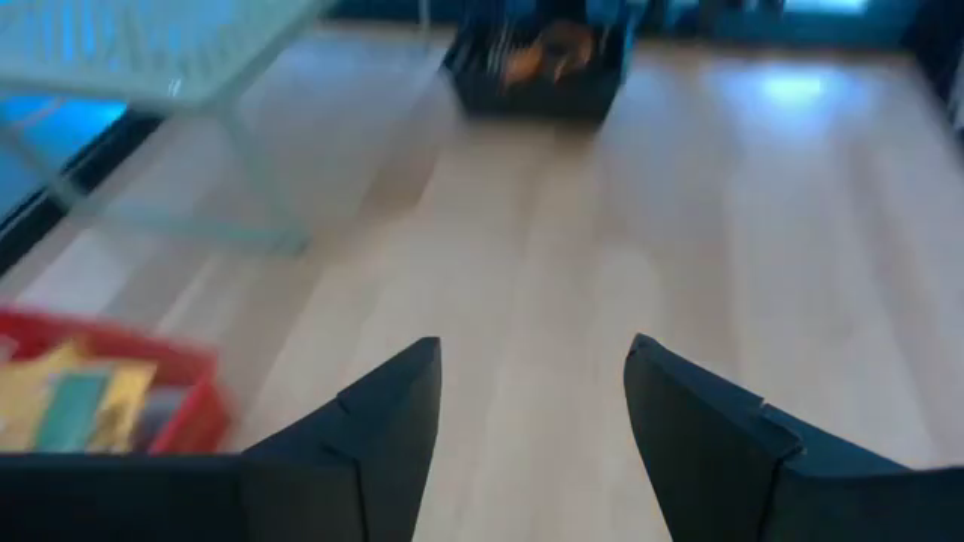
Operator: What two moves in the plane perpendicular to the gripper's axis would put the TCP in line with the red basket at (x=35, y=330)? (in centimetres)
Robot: 26.7 centimetres to the left, 6.8 centimetres down
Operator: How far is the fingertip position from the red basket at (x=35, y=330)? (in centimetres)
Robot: approximately 31.4 centimetres
